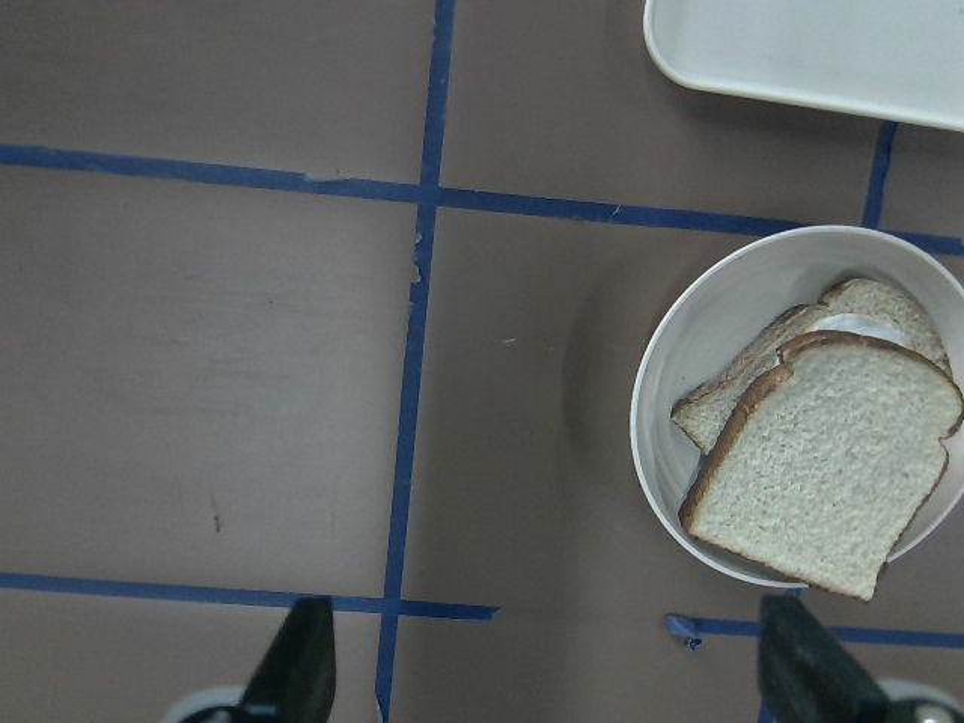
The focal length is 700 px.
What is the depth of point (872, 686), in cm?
11.3
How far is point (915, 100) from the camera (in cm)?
36.7
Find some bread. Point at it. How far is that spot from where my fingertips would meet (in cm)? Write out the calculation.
Where the fingertips would meet: pixel (540, 614), depth ≈ 16.0 cm
Bread: pixel (821, 467), depth ≈ 36.6 cm
Ahead = object depth - fingertip depth = 36.6 - 16.0 = 20.6 cm
Right of the fingertips ≈ 16.3 cm
Down from the fingertips ≈ -0.3 cm
Total distance = √(ahead² + right² + down²) = √(20.6² + 16.3² + (-0.3)²) = 26.3 cm
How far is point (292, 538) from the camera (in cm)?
40.2
